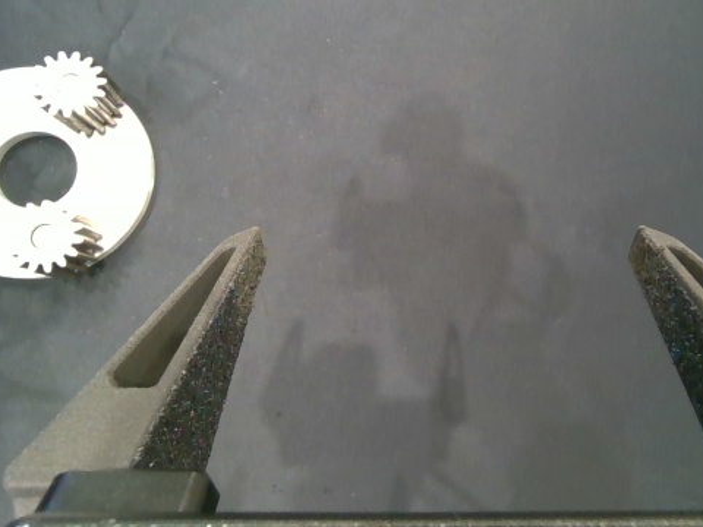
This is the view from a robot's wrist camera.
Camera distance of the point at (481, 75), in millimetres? Depth: 350 mm.
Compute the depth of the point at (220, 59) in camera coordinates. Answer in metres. It's 0.346 m away.
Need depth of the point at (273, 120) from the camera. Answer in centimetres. Estimated at 34.0 cm.
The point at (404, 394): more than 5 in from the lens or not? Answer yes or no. yes
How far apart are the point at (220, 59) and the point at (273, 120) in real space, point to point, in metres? About 0.058 m.
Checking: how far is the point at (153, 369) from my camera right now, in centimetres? Estimated at 8.8 cm.
